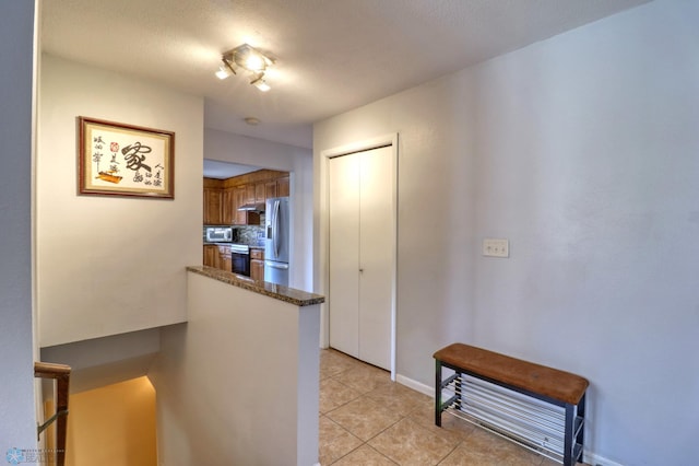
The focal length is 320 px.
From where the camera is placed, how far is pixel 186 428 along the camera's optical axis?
9.36ft

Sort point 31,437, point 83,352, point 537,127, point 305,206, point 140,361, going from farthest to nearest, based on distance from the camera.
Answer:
point 305,206 → point 140,361 → point 83,352 → point 537,127 → point 31,437

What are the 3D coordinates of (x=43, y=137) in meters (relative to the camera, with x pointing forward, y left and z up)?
(2.17, 2.07, 0.65)

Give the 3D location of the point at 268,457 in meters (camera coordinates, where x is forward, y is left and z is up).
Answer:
(1.76, 0.45, -1.23)

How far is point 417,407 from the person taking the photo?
7.68ft

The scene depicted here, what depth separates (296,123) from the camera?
11.6ft

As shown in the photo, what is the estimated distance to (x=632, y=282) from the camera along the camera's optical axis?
1.66 meters

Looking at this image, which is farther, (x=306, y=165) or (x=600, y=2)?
(x=306, y=165)

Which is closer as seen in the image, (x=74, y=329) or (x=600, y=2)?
(x=600, y=2)

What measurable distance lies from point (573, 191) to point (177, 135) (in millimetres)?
2934

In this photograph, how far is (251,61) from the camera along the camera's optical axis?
2.12m

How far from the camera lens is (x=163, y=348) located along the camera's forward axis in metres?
3.18

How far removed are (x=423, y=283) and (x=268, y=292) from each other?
1.30m

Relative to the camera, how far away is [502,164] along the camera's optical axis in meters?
2.11

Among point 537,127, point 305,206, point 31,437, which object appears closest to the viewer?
point 31,437

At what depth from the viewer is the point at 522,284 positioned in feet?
6.68

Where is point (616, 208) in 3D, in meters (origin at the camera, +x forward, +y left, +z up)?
(1.70, -1.41, 0.13)

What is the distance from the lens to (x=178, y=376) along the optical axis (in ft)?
9.59

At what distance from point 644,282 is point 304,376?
69.7 inches

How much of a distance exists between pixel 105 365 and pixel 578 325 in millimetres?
3808

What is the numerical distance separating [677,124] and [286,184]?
403 centimetres

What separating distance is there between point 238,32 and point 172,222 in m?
1.62
